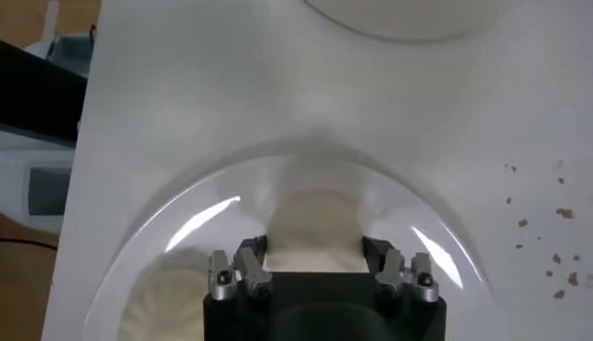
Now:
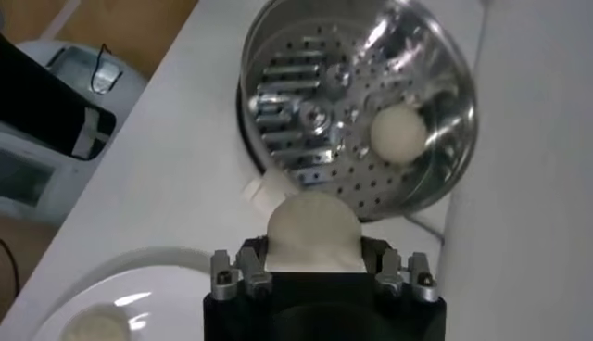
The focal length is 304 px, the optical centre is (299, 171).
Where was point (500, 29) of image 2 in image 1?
out of view
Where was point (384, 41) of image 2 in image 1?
out of view
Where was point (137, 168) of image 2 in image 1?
[145, 53]
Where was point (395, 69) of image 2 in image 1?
out of view
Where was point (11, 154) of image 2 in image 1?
[50, 169]
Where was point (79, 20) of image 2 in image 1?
[65, 24]
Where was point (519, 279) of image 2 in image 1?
out of view
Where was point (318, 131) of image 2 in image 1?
out of view
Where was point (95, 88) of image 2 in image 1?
hidden
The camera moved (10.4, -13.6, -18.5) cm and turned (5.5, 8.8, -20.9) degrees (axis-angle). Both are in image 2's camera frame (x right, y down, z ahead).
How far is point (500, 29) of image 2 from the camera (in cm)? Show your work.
Same point in image 1: out of view, so can't triangulate
Estimated depth: about 66.1 cm
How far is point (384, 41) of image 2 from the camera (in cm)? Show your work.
Same point in image 1: out of view, so can't triangulate
Estimated depth: about 44.3 cm
